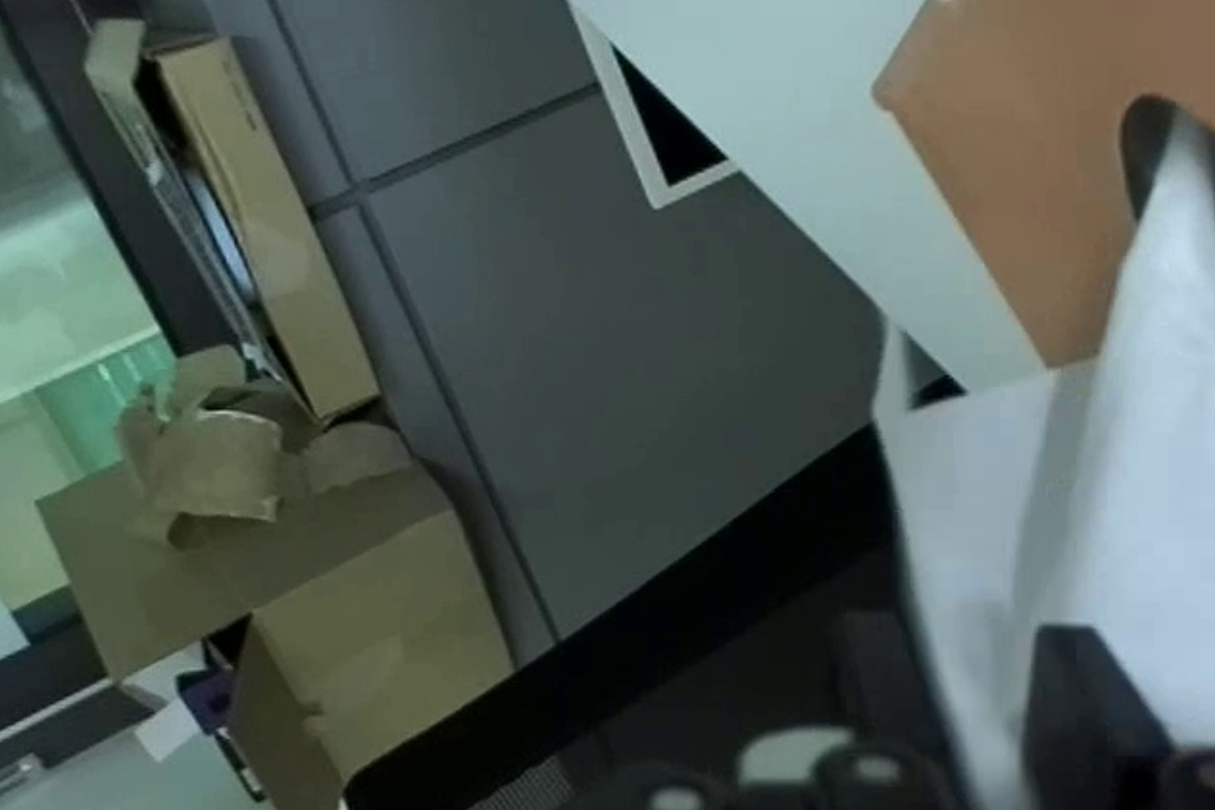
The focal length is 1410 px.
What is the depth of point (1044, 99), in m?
0.210
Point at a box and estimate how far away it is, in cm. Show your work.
Location: (173, 91)
Edges: (137, 22), (358, 407)
Size in pixels = sqrt((358 - 137)^2 + (407 - 22)^2) = 444 px
Real size ≈ 37.4 cm
Depth = focal length * real size / size in pixels = 1410 * 37.4 / 444 = 118.8 cm
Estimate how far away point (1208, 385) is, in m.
0.179
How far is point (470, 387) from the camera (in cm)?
137.0
